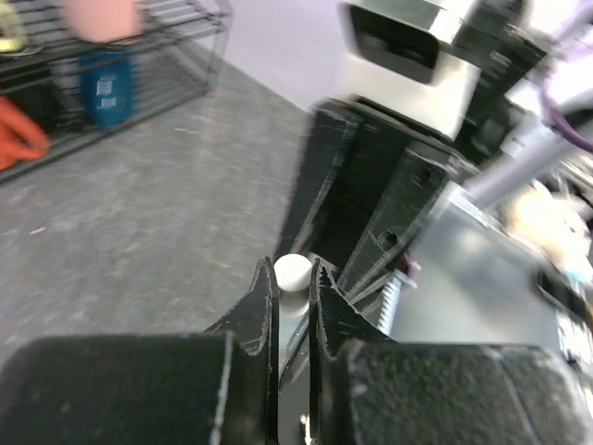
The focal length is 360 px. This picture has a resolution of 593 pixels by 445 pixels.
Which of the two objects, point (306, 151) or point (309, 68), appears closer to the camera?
point (306, 151)

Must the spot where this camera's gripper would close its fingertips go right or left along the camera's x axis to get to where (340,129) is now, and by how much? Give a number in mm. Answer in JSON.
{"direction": "right", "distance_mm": 19}

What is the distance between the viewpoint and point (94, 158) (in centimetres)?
51.9

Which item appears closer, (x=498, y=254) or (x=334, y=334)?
(x=334, y=334)

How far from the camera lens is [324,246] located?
0.727 feet

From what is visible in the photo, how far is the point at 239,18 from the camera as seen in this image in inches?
28.51

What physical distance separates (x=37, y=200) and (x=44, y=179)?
0.034 meters

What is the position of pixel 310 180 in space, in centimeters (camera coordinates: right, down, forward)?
(0.4, -2.1, 17.8)

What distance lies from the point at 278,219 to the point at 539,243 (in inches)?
24.81

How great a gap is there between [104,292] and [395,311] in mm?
427

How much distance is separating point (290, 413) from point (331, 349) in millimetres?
434

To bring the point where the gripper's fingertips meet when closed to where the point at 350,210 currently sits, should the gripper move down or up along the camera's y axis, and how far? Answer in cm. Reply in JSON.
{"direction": "up", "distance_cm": 2.6}

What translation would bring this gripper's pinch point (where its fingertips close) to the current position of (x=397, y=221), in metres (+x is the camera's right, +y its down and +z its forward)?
(0.045, -0.020, 0.016)

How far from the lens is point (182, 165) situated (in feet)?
1.888

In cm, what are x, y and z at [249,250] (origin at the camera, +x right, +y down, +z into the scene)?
(-7.8, 4.0, 54.6)

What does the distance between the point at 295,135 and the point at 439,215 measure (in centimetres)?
34.9

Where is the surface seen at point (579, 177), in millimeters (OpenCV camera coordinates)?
(870, -145, 1124)

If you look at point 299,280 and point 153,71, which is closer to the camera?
point 299,280

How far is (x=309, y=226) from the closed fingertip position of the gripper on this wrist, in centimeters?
4.2

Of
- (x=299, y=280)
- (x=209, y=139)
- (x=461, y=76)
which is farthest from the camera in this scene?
(x=209, y=139)

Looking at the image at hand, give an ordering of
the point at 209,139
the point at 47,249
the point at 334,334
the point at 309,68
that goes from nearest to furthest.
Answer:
the point at 334,334, the point at 47,249, the point at 209,139, the point at 309,68

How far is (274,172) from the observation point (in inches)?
25.47

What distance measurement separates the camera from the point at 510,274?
76.4 cm

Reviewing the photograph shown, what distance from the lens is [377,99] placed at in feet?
0.573

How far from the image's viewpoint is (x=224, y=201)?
0.573 m

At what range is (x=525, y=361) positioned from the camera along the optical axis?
0.033 metres

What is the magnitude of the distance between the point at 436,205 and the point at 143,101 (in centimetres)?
59.2
